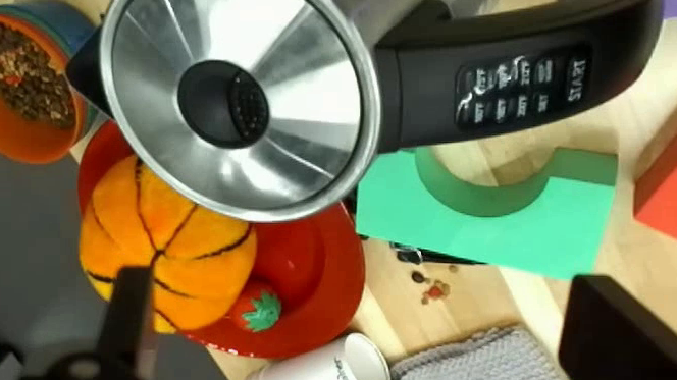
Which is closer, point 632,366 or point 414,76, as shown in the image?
point 632,366

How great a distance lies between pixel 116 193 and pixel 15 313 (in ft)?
7.20

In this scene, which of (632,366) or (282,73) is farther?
(282,73)

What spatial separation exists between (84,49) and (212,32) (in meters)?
0.07

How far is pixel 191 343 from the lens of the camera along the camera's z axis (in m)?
2.21

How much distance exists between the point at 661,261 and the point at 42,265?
208.8 cm

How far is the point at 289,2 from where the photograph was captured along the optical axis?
25.6cm

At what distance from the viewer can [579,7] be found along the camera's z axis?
287 mm

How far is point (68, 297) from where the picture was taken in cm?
230.9

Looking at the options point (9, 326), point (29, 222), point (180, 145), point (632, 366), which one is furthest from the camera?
point (9, 326)

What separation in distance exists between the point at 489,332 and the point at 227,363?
25.8cm

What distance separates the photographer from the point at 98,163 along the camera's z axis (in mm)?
594

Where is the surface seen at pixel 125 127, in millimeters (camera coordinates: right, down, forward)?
(-90, -27, 308)

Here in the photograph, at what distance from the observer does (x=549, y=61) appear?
273mm

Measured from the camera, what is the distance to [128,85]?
11.49 inches

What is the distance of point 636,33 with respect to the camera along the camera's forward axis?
28.9 cm

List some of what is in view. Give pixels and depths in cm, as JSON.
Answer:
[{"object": "handle", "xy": [631, 6], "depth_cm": 28.6}, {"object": "lid", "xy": [275, 66], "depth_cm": 26.6}, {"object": "control panel", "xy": [525, 89], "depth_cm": 27.5}]

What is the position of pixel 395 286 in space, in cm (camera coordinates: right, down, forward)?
(4.3, 7.7, 60.2)
